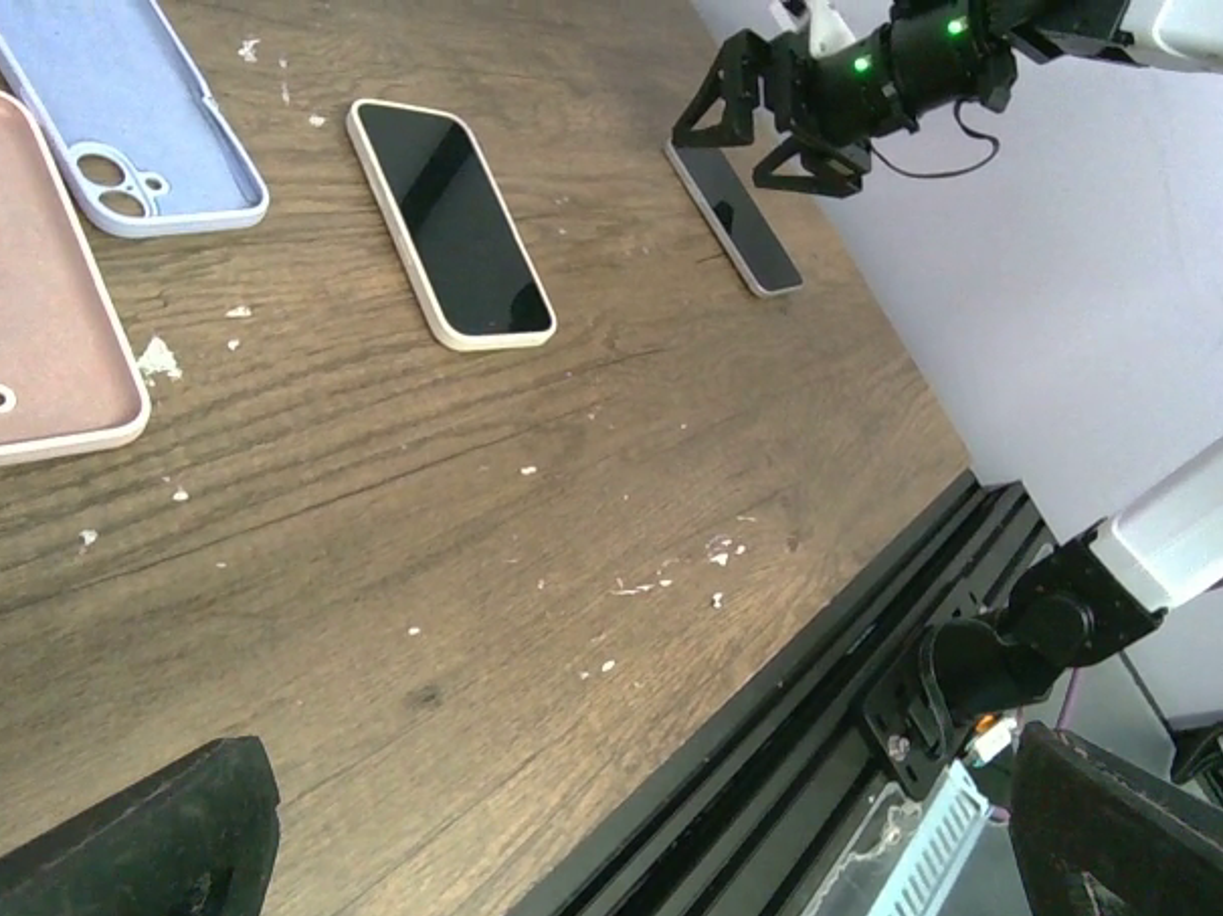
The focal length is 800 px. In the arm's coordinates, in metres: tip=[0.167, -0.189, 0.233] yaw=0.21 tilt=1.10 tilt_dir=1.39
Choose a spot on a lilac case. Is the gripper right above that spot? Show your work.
Lilac case: at (124, 112)
Going straight down, the gripper lands at: (219, 892)
Offset right in the picture ≈ -0.113 m
Offset up in the picture ≈ 0.297 m
Picture right, in the arm's axes = (cos(yaw), sin(yaw)) = (cos(0.21), sin(0.21)) = (0.978, 0.208)
Picture up, in the arm's axes = (-sin(yaw), cos(yaw)) = (-0.208, 0.978)
Move = offset right × picture right + offset up × picture up = -0.113 × (0.978, 0.208) + 0.297 × (-0.208, 0.978) = (-0.172, 0.267) m
New position = tip + move = (0.167, -0.189) + (-0.172, 0.267) = (-0.005, 0.078) m
Length of the move = √((-0.172)² + 0.267²) = 0.318 m
Lined up (within 0.02 m)? 0.318 ≥ 0.02, so no
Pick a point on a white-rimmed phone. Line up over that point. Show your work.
White-rimmed phone: at (451, 219)
Going straight down, the gripper lands at: (219, 892)
Offset right in the picture ≈ 0.034 m
Offset up in the picture ≈ 0.323 m
Picture right, in the arm's axes = (cos(yaw), sin(yaw)) = (cos(0.21), sin(0.21)) = (0.978, 0.208)
Picture up, in the arm's axes = (-sin(yaw), cos(yaw)) = (-0.208, 0.978)
Move = offset right × picture right + offset up × picture up = 0.034 × (0.978, 0.208) + 0.323 × (-0.208, 0.978) = (-0.034, 0.323) m
New position = tip + move = (0.167, -0.189) + (-0.034, 0.323) = (0.133, 0.134) m
Length of the move = √((-0.034)² + 0.323²) = 0.325 m
Lined up before the move (within 0.02 m)? 0.325 ≥ 0.02, so no
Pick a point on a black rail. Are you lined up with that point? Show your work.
Black rail: at (831, 668)
Going straight down, the gripper lands at: (219, 892)
Offset right in the picture ≈ 0.321 m
Offset up in the picture ≈ 0.136 m
Picture right, in the arm's axes = (cos(yaw), sin(yaw)) = (cos(0.21), sin(0.21)) = (0.978, 0.208)
Picture up, in the arm's axes = (-sin(yaw), cos(yaw)) = (-0.208, 0.978)
Move = offset right × picture right + offset up × picture up = 0.321 × (0.978, 0.208) + 0.136 × (-0.208, 0.978) = (0.286, 0.200) m
New position = tip + move = (0.167, -0.189) + (0.286, 0.200) = (0.453, 0.011) m
Length of the move = √(0.286² + 0.200²) = 0.349 m
Lined up (within 0.02 m)? 0.349 ≥ 0.02, so no
